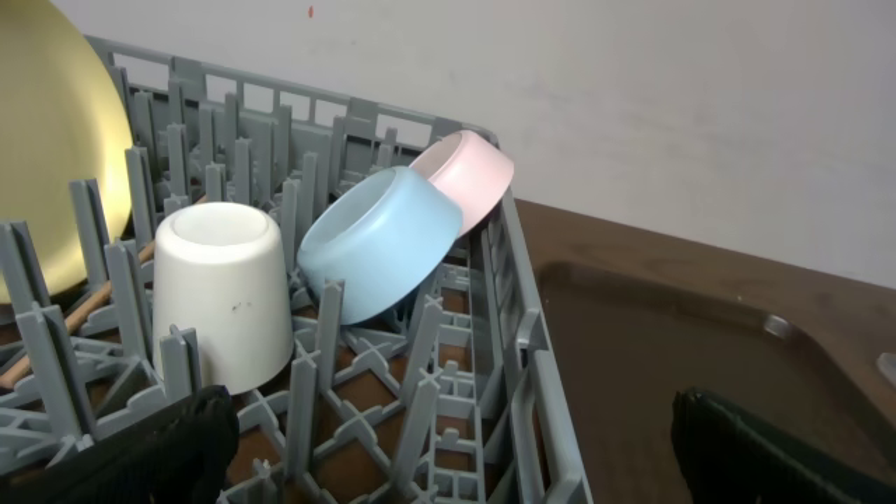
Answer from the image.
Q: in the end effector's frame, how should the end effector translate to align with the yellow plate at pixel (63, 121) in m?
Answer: Left by 0.279 m, then up by 0.015 m.
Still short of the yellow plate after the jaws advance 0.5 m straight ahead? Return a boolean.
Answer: False
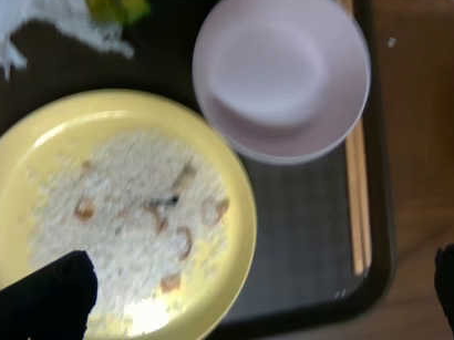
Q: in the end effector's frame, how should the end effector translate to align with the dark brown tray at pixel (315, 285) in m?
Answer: Right by 0.044 m, then down by 0.155 m.
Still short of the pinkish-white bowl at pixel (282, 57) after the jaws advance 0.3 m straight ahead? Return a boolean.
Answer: False
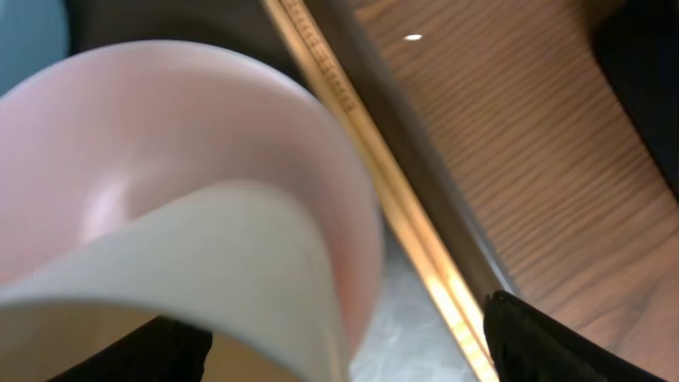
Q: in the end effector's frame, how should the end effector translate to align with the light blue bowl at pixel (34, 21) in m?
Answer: Left by 0.118 m, then up by 0.073 m.
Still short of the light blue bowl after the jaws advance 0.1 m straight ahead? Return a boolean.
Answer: False
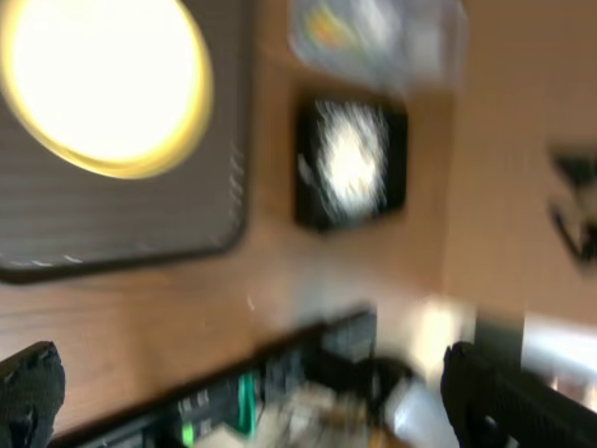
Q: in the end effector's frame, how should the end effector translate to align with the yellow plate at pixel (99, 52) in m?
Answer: Left by 0.132 m, then up by 0.045 m.
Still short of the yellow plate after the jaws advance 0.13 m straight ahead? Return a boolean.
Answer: True
